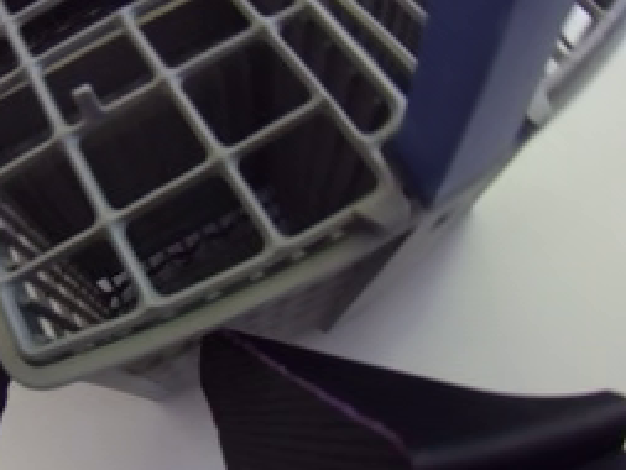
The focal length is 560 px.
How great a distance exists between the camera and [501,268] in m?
0.21

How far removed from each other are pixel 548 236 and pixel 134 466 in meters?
0.18

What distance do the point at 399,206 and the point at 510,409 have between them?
0.05 m

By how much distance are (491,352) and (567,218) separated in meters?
0.07

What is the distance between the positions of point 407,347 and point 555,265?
0.231 feet

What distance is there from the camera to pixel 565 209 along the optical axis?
0.22m

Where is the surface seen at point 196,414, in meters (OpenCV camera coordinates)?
(-0.036, 0.061, 0.180)

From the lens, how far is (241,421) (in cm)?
9.4

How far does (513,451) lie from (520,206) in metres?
0.19

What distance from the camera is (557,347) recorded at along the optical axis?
0.20 meters

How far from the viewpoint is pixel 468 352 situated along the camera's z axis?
19.5 centimetres

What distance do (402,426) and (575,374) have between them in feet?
0.56

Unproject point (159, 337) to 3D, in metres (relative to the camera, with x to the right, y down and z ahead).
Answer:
(-0.025, 0.017, 0.091)

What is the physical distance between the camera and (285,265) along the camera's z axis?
9.5 centimetres

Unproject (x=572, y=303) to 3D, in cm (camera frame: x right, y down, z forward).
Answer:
(10.5, 2.7, 20.4)

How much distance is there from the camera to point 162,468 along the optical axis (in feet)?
0.56

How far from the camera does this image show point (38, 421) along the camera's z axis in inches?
6.84

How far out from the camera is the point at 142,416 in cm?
17.8
